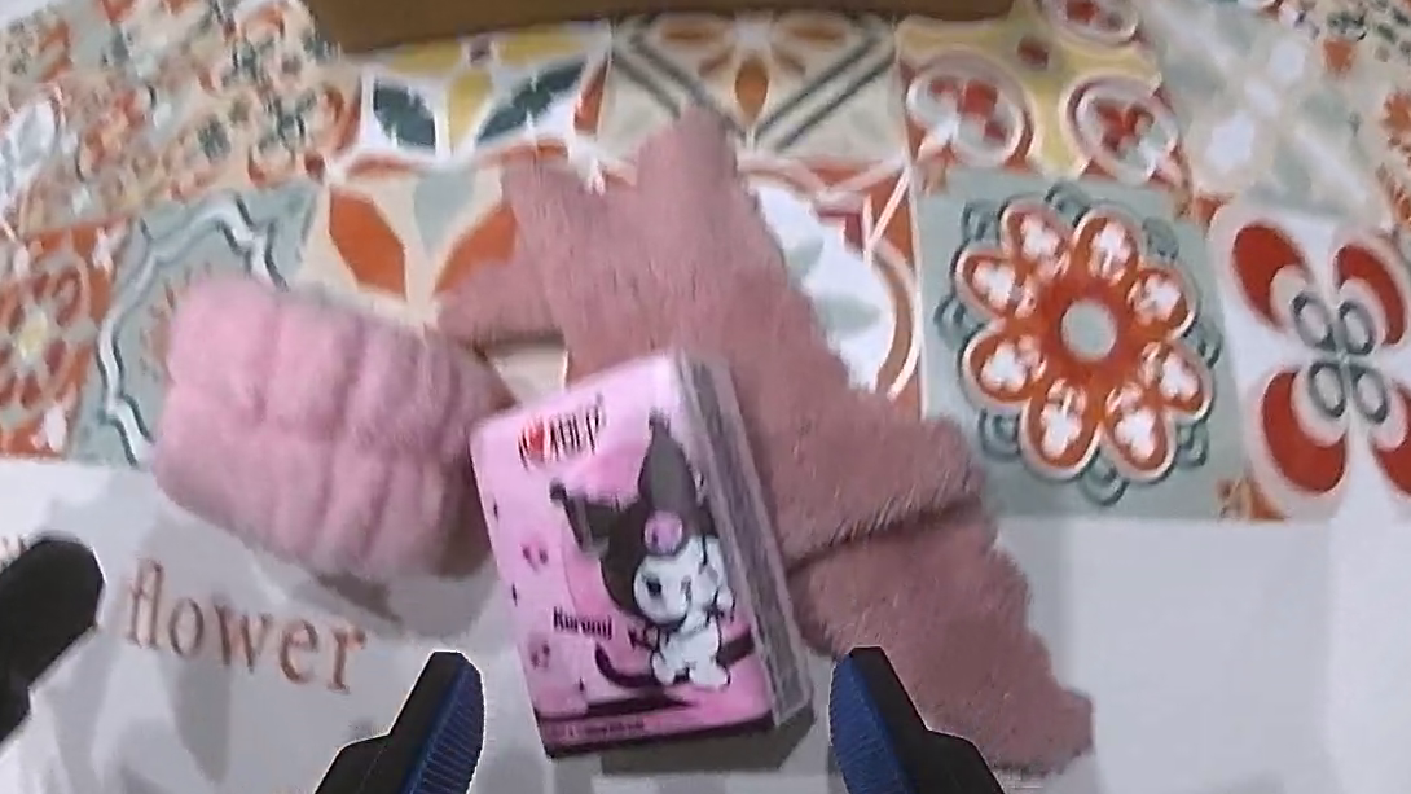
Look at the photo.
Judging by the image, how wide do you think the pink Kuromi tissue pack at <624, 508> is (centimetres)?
5.2 centimetres

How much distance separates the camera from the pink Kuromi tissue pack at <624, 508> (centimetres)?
14.2 centimetres

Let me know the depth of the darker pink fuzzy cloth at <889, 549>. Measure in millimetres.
162 millimetres

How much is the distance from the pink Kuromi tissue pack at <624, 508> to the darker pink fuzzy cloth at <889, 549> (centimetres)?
5.9 centimetres

